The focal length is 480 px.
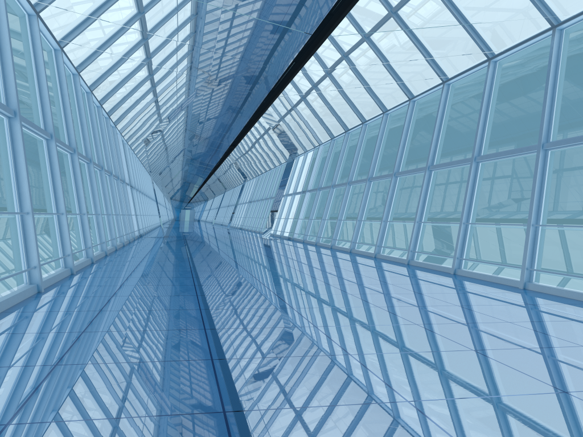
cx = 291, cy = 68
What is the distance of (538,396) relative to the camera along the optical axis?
2776 mm

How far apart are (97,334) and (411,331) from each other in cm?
272

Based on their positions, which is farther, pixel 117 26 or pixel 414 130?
pixel 414 130

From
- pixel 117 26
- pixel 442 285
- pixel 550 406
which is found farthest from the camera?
pixel 117 26

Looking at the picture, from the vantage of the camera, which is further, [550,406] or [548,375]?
[548,375]

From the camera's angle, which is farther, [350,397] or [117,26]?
[117,26]

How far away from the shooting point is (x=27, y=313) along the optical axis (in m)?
4.72

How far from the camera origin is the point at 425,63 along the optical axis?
10.1 m

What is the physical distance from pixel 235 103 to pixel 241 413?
9.72 metres

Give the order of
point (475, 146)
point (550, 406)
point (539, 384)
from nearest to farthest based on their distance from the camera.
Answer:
point (550, 406), point (539, 384), point (475, 146)

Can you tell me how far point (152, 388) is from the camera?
277 cm

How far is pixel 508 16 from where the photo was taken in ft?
25.6

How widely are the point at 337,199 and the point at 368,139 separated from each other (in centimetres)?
543

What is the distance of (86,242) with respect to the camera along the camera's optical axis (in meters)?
9.83

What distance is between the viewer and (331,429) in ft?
7.47

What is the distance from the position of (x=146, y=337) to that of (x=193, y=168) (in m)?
26.8

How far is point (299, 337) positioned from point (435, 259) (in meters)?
32.8

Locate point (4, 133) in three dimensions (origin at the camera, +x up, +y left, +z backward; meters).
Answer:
(-3.17, 13.98, -23.47)

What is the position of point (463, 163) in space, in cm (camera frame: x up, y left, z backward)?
(-207, -372, -1046)

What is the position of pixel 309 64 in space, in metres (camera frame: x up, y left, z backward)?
(0.07, -0.32, -8.59)

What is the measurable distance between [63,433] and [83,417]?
0.19m

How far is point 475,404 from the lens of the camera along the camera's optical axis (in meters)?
2.63

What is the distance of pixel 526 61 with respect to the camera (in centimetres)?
4602
